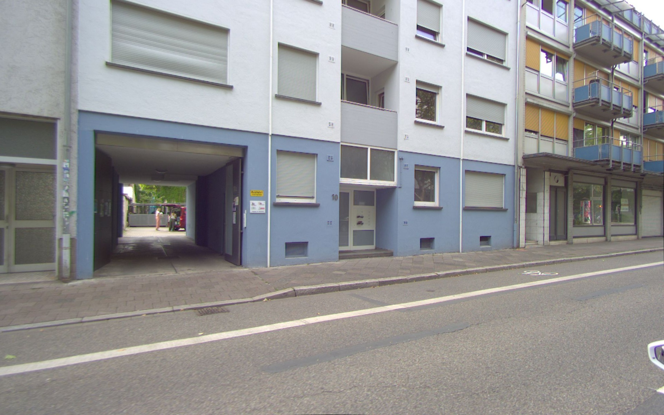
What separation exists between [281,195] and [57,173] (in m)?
4.79

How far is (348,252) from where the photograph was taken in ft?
34.2

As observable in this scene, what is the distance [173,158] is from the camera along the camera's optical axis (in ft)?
33.8

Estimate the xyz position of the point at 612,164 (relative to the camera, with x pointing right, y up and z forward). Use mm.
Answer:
(13392, 2092, 16398)

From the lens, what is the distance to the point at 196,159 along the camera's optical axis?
408 inches

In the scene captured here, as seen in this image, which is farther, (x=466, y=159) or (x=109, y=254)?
(x=466, y=159)

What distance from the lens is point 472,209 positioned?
42.7ft

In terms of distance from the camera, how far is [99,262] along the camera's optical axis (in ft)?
28.1

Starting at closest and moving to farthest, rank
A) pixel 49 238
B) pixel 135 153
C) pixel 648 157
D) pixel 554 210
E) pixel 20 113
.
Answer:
pixel 20 113, pixel 49 238, pixel 135 153, pixel 554 210, pixel 648 157

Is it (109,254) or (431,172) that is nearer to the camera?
(109,254)

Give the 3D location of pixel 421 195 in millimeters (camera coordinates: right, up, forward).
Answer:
(3469, 552, 13598)

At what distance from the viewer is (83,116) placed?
22.9ft

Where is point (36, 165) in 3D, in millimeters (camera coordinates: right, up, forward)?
(-6636, 962, 7571)

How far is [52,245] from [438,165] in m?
11.3

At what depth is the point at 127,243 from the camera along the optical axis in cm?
1339

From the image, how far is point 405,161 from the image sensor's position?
11315 millimetres

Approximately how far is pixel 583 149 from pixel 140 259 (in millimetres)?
18782

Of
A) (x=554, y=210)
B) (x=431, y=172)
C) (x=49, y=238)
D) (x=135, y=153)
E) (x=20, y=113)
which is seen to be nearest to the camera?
(x=20, y=113)

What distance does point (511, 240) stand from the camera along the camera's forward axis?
46.4ft

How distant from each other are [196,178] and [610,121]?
22.2 metres

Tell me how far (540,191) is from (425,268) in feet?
32.0

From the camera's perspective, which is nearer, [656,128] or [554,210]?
[554,210]

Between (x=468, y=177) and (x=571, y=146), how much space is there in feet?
24.5
